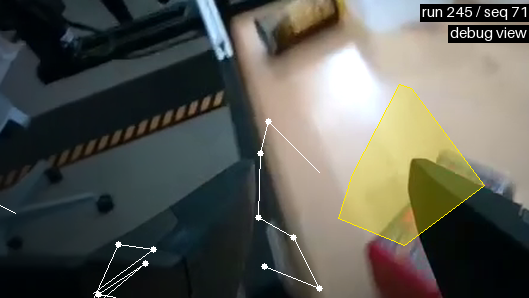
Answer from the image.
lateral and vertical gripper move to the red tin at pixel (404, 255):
Right 42 millimeters / down 79 millimeters.
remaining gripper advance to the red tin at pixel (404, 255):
61 millimeters.
